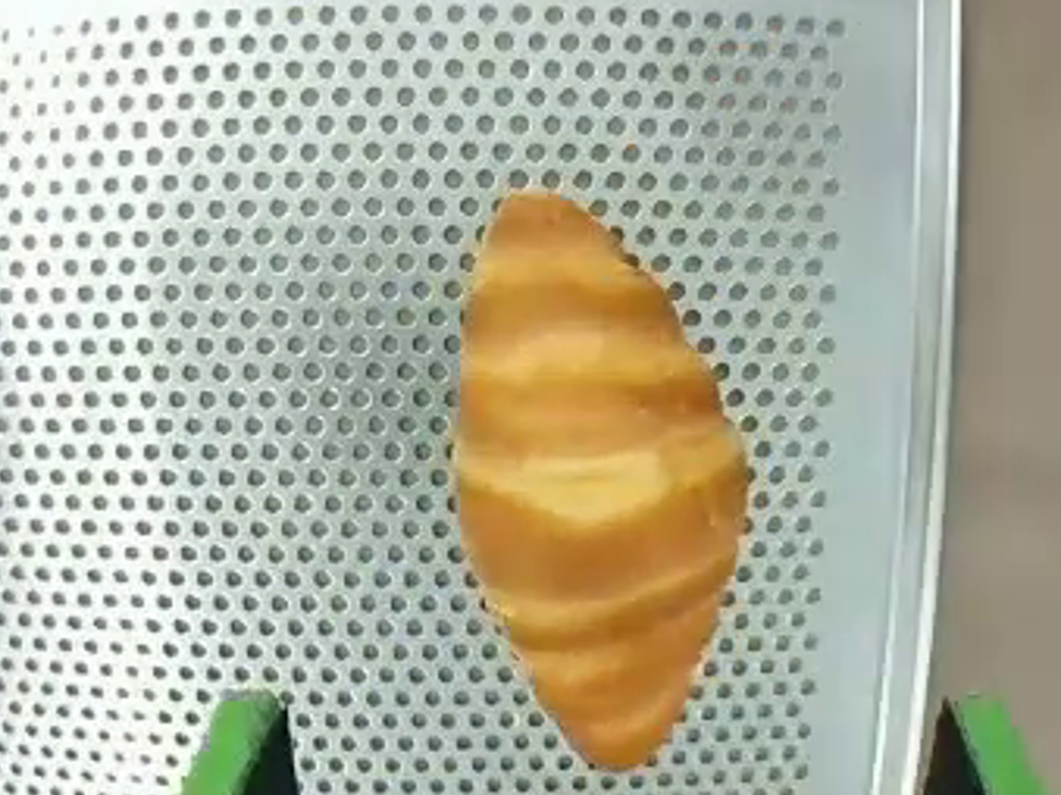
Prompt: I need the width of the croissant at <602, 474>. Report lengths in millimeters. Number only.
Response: 67

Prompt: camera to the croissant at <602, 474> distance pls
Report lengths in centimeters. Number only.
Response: 24.5

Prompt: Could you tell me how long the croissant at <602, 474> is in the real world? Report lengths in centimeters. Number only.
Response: 13.2

